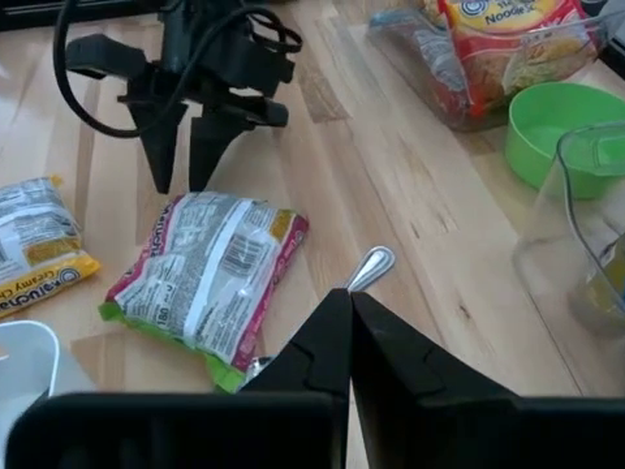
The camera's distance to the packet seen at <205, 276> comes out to 0.279 metres.
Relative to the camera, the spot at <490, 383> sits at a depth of 0.062 metres.
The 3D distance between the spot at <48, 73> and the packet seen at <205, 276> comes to 0.399 metres.
